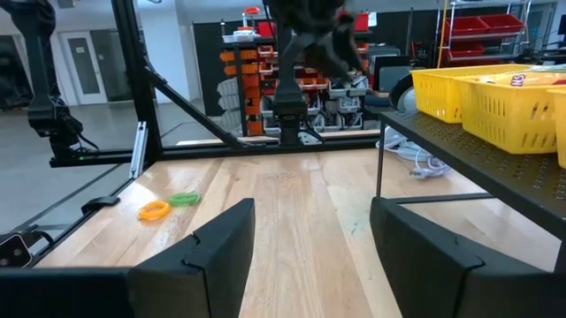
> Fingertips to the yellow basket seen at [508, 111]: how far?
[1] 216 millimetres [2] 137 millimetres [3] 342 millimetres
1
